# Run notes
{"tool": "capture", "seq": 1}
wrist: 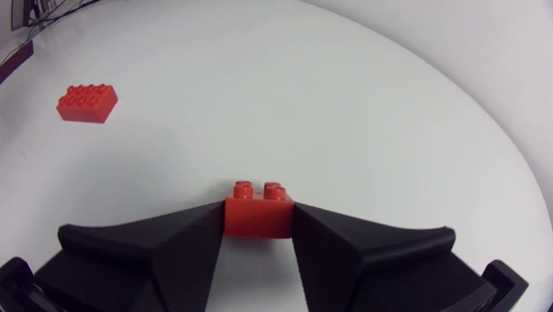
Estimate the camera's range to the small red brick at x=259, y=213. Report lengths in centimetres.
9.6

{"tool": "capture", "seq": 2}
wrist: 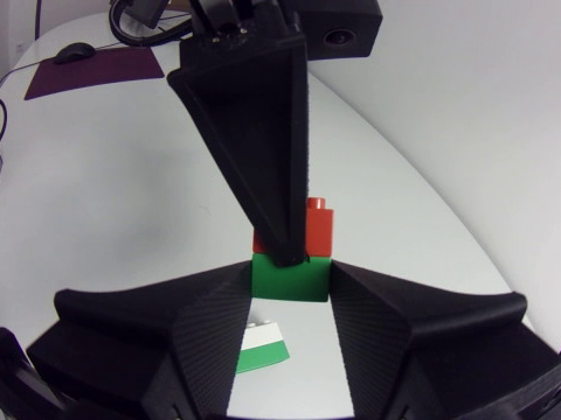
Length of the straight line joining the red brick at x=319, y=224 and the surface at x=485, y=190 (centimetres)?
62.1

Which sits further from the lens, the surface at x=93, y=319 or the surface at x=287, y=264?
surface at x=287, y=264

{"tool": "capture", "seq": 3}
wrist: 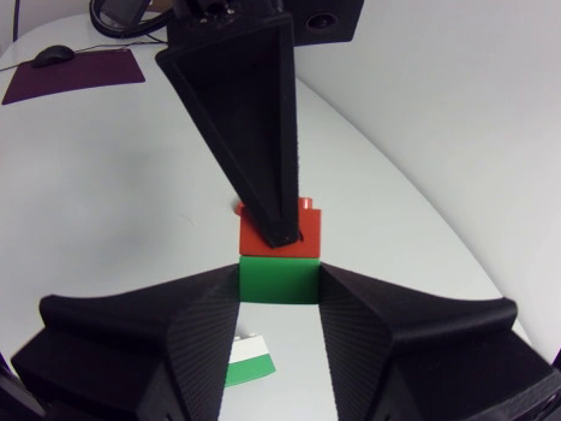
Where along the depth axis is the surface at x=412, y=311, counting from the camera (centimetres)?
4.6

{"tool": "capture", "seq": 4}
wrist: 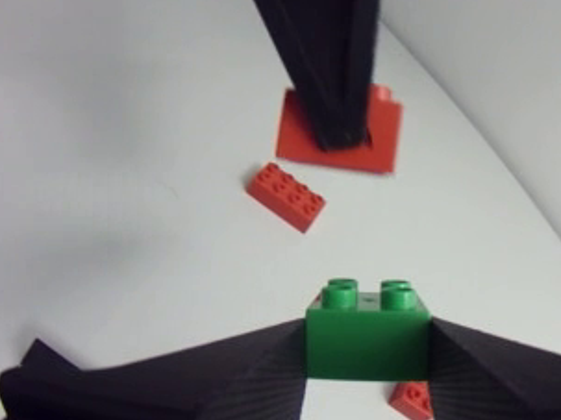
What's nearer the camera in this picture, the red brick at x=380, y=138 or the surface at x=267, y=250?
red brick at x=380, y=138

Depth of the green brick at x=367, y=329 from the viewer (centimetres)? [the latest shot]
10.3

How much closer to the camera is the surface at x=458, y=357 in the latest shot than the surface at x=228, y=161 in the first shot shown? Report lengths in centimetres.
7.9

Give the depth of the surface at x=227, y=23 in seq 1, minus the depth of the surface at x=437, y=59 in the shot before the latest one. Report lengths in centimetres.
-22.6

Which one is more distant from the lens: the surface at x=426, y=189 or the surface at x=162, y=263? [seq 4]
surface at x=426, y=189

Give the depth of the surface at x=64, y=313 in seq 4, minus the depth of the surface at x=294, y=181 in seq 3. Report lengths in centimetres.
14.8

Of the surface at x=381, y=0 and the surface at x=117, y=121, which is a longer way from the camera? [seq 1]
surface at x=381, y=0

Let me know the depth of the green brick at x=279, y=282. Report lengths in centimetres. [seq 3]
11.0

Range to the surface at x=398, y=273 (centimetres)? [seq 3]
40.5

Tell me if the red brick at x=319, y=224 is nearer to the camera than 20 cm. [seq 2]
yep

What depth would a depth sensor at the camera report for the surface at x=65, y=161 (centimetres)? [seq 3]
30.0

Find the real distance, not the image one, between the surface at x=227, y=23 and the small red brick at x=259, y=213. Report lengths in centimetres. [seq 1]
29.3

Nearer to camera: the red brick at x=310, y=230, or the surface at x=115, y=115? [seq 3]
red brick at x=310, y=230

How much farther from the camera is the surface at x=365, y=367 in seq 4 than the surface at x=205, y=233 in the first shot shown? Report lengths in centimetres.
3.0

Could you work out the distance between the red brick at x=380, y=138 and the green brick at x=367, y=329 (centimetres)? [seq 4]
4.9

